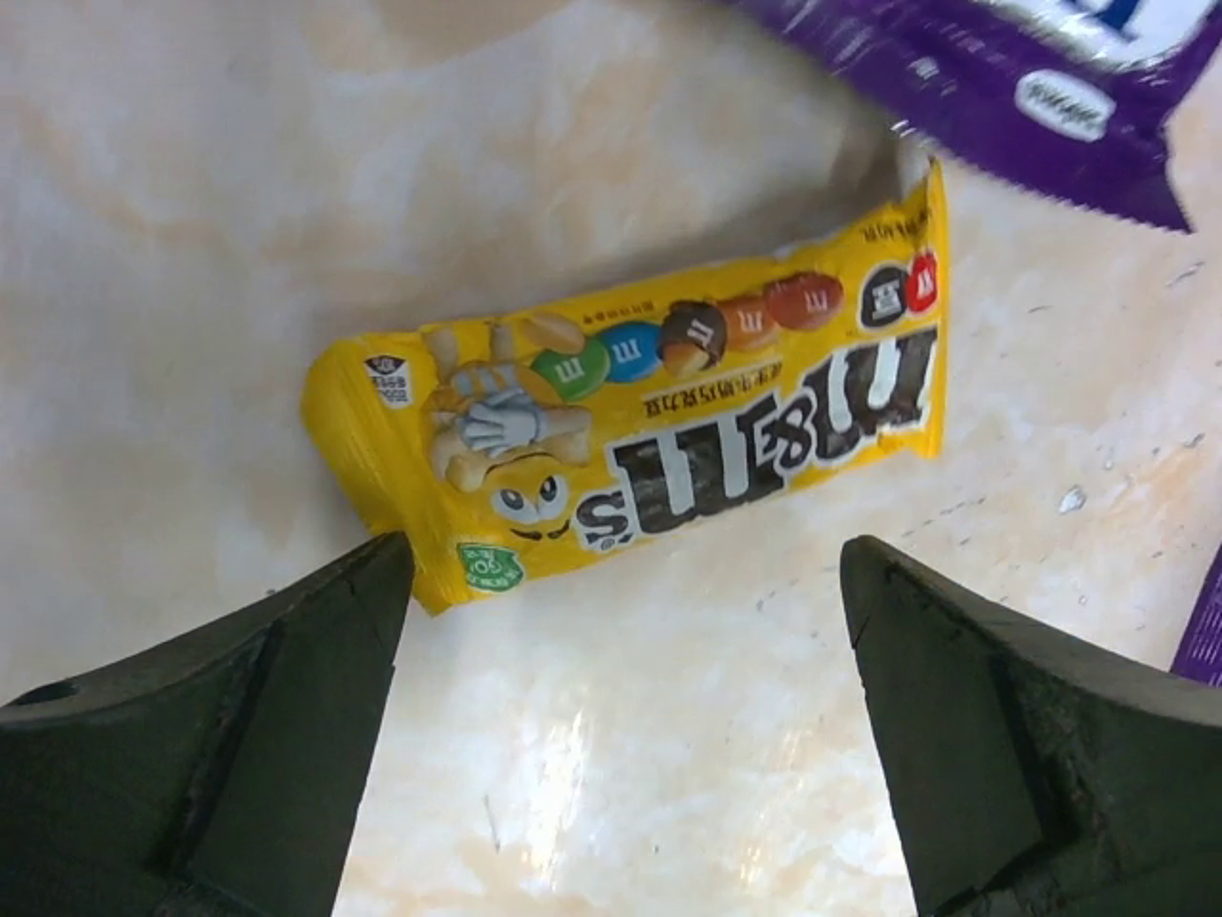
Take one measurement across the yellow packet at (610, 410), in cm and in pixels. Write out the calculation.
True size: about 12.1 cm
Edges: (345, 490), (945, 310)
Size in pixels = sqrt((945 - 345)^2 + (490 - 310)^2) = 626 px
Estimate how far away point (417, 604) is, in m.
0.16
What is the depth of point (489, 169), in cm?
13.1
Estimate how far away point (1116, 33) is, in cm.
13.6
